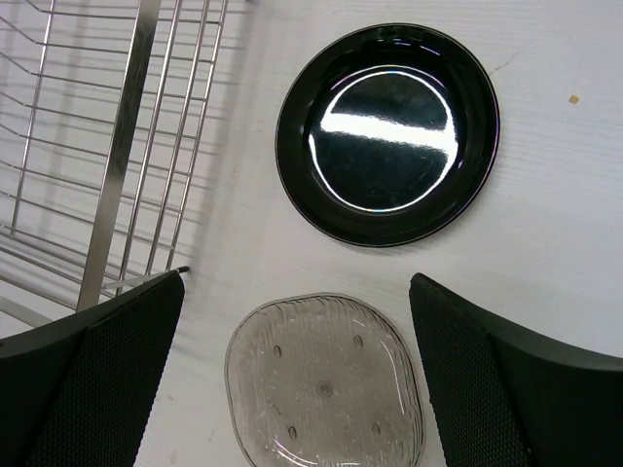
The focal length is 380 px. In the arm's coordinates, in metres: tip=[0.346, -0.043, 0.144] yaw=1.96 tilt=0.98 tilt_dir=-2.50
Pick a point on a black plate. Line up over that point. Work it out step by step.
Black plate: pixel (387, 130)
Spot straight below the gripper: (368, 270)
Gap right in the picture ≈ 0.016 m
Gap up in the picture ≈ 0.097 m
Picture right, in the arm's axes = (cos(yaw), sin(yaw)) = (cos(1.96), sin(1.96)) = (-0.379, 0.925)
Picture up, in the arm's axes = (-sin(yaw), cos(yaw)) = (-0.925, -0.379)
Move = gap right × picture right + gap up × picture up = 0.016 × (-0.379, 0.925) + 0.097 × (-0.925, -0.379) = (-0.096, -0.022) m
Target = tip + move = (0.346, -0.043) + (-0.096, -0.022) = (0.250, -0.065) m
Length of the move = √((-0.096)² + (-0.022)²) = 0.098 m
Lined up already (within 0.02 m)? 0.098 ≥ 0.02, so no
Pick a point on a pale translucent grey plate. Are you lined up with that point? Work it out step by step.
Pale translucent grey plate: pixel (323, 394)
Spot straight below the gripper: (368, 270)
Gap right in the picture ≈ -0.034 m
Gap up in the picture ≈ -0.093 m
Picture right, in the arm's axes = (cos(yaw), sin(yaw)) = (cos(1.96), sin(1.96)) = (-0.379, 0.925)
Picture up, in the arm's axes = (-sin(yaw), cos(yaw)) = (-0.925, -0.379)
Move = gap right × picture right + gap up × picture up = -0.034 × (-0.379, 0.925) + (-0.093) × (-0.925, -0.379) = (0.099, 0.004) m
Target = tip + move = (0.346, -0.043) + (0.099, 0.004) = (0.445, -0.039) m
Length of the move = √(0.099² + 0.004²) = 0.099 m
Lined up (within 0.02 m)? 0.099 ≥ 0.02, so no
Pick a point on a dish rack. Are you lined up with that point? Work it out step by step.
Dish rack: pixel (107, 83)
Spot straight below the gripper: (368, 270)
Gap right in the picture ≈ -0.256 m
Gap up in the picture ≈ 0.177 m
Picture right, in the arm's axes = (cos(yaw), sin(yaw)) = (cos(1.96), sin(1.96)) = (-0.379, 0.925)
Picture up, in the arm's axes = (-sin(yaw), cos(yaw)) = (-0.925, -0.379)
Move = gap right × picture right + gap up × picture up = -0.256 × (-0.379, 0.925) + 0.177 × (-0.925, -0.379) = (-0.067, -0.304) m
Target = tip + move = (0.346, -0.043) + (-0.067, -0.304) = (0.279, -0.347) m
Length of the move = √((-0.067)² + (-0.304)²) = 0.311 m
Lined up (within 0.02 m)? 0.311 ≥ 0.02, so no
